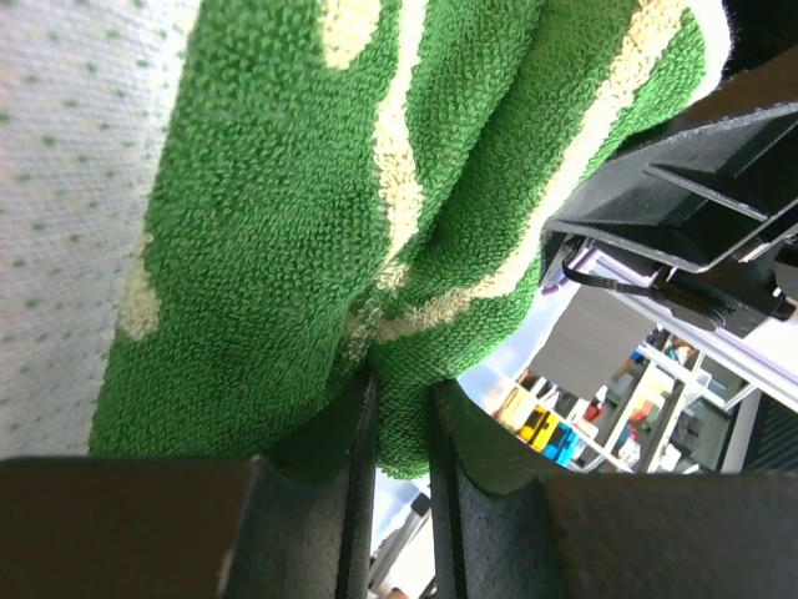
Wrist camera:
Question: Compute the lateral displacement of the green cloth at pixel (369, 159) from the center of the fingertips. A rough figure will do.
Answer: 6 millimetres left.

